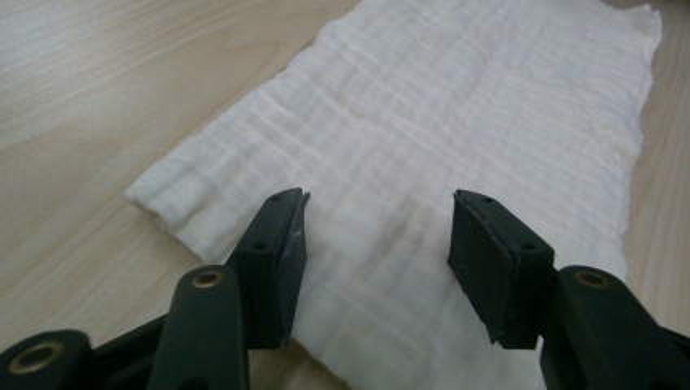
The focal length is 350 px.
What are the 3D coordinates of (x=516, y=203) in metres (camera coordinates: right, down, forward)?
(0.067, 0.004, 0.136)

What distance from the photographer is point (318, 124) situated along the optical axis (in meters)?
0.139

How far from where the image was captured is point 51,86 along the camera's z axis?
0.127m

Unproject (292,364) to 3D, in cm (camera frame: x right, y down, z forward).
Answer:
(-1.4, 4.6, 9.5)

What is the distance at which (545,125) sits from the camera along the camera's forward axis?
0.165 m

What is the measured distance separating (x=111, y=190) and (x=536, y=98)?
18.7 cm

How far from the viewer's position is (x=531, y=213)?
0.135m

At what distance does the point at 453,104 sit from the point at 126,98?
0.135 m

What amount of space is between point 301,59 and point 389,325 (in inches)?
4.68

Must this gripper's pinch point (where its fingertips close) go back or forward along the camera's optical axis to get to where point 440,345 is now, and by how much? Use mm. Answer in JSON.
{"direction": "back", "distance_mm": 22}

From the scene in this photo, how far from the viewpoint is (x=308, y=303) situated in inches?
3.45

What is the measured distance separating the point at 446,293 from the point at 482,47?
150mm

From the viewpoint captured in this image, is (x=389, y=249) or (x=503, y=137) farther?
(x=503, y=137)

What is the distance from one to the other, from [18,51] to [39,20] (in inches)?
0.78

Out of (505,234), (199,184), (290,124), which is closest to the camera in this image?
(505,234)

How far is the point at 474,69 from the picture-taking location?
7.02 inches

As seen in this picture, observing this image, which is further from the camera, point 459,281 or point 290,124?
point 290,124

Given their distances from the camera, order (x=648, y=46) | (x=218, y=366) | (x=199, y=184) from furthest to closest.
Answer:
(x=648, y=46) > (x=199, y=184) > (x=218, y=366)

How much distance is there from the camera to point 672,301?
126 mm

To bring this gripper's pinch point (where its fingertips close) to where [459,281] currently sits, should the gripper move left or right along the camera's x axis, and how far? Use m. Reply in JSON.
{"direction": "right", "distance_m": 0.020}

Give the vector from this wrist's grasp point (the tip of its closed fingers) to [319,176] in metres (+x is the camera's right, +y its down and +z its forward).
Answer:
(-0.019, -0.013, 0.014)

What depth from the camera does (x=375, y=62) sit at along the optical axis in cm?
16.4

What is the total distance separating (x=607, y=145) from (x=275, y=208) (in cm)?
16.5

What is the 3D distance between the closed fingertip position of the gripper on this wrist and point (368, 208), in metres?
0.009

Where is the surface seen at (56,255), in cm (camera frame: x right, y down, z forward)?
(-8.0, 1.7, 9.8)

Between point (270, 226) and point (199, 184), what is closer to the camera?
point (270, 226)

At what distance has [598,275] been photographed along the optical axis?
65 mm
